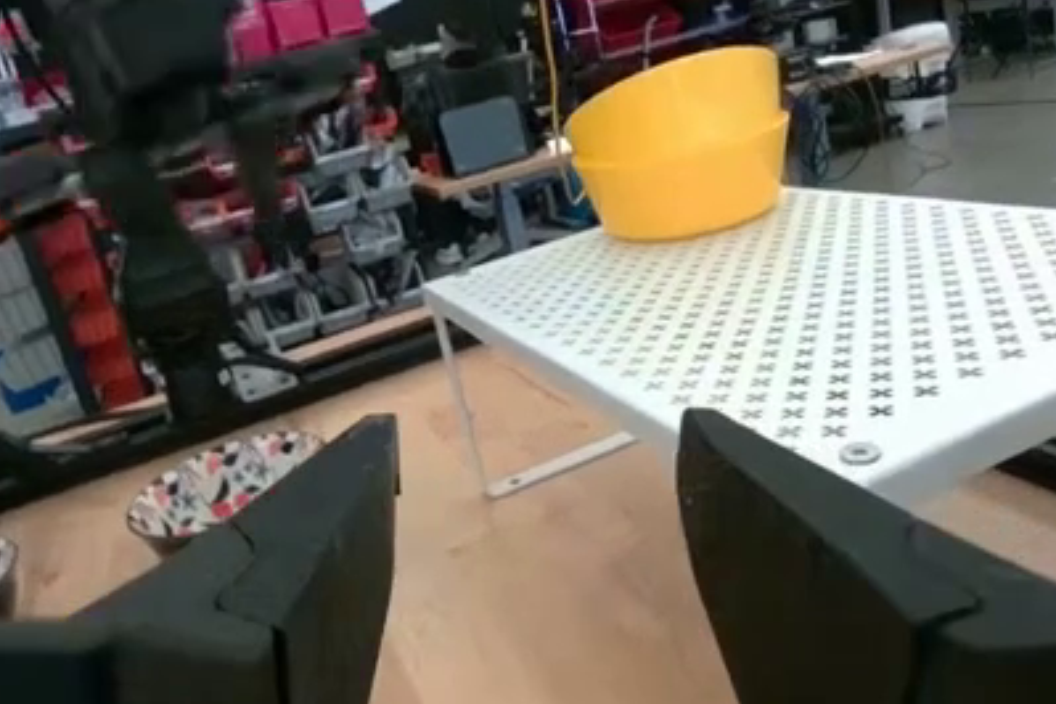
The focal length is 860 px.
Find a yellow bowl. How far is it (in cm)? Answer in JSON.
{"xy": [681, 141], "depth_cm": 42.9}
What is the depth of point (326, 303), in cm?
263.7
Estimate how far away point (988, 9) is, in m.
4.764
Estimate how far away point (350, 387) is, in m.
0.776
